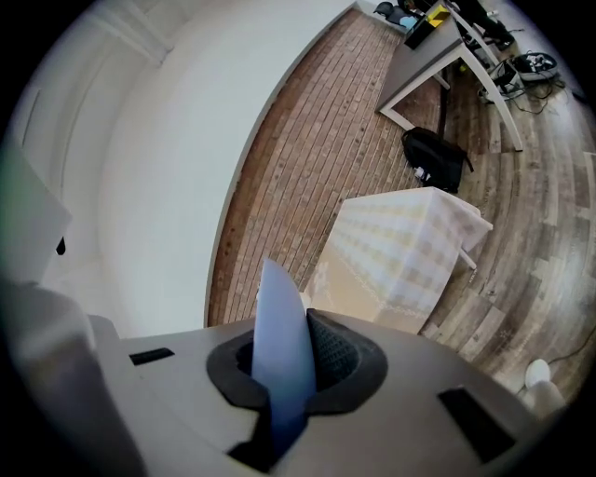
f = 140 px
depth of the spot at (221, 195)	805 millimetres.
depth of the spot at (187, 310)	1008 millimetres.
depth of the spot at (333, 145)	892 millimetres.
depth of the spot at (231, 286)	1125 millimetres.
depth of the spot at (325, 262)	798 millimetres.
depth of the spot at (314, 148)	893 millimetres.
